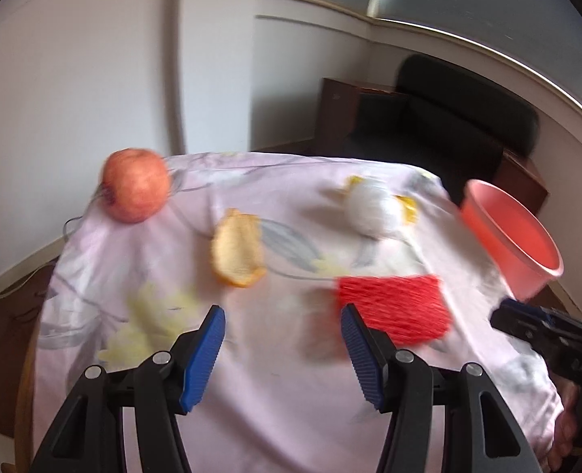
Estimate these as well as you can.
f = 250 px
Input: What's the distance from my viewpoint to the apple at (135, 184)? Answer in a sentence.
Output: Looking through the camera, the apple at (135, 184) is about 20.1 centimeters away.
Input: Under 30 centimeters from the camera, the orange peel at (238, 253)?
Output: yes
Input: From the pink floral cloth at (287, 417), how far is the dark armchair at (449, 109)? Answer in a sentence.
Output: The pink floral cloth at (287, 417) and the dark armchair at (449, 109) sit about 133.5 centimeters from each other.
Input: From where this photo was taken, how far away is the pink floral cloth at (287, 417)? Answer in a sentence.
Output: Seen from the camera, the pink floral cloth at (287, 417) lies at a depth of 12.3 centimeters.
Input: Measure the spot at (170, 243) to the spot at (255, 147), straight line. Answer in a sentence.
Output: From the spot at (170, 243) to the spot at (255, 147) it is 120.4 centimeters.
